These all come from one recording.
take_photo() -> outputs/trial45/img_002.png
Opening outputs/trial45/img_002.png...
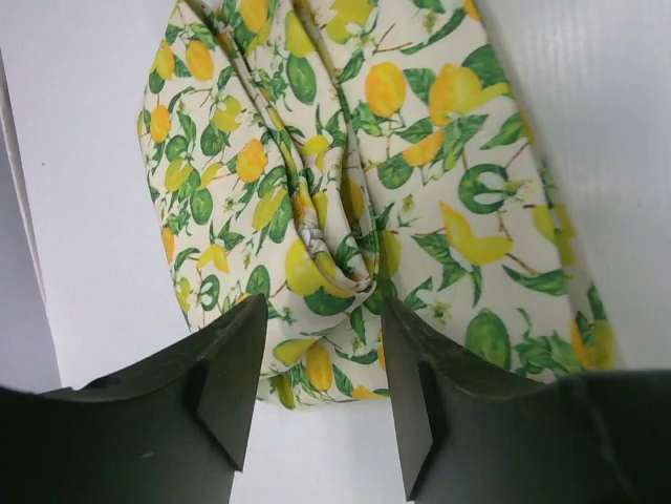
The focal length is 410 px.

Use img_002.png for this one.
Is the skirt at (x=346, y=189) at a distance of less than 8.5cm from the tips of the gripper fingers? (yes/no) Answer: Yes
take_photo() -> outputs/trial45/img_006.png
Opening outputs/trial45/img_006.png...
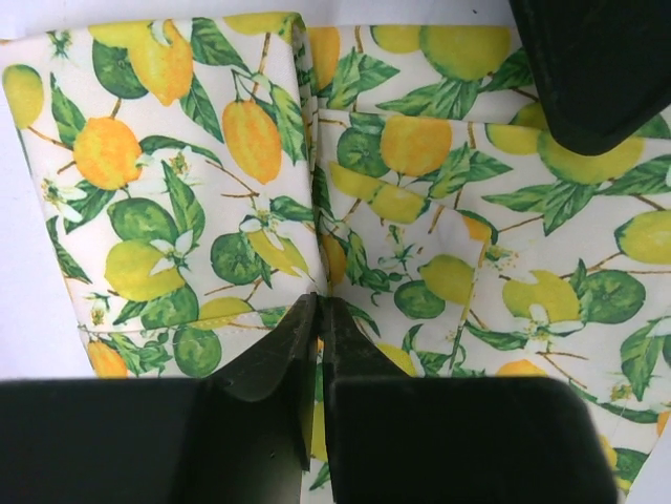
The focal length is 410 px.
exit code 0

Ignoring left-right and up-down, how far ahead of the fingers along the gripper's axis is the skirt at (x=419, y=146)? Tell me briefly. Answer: Approximately 2.0cm.
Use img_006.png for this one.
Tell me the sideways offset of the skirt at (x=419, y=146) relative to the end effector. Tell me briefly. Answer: Roughly 3.0cm right.
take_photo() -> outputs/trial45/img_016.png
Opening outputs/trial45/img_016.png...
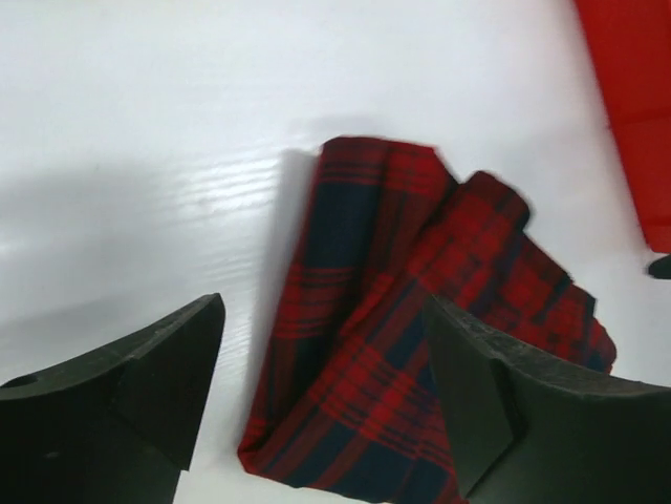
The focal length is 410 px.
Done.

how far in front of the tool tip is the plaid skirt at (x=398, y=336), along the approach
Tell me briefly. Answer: It's 2.3cm.
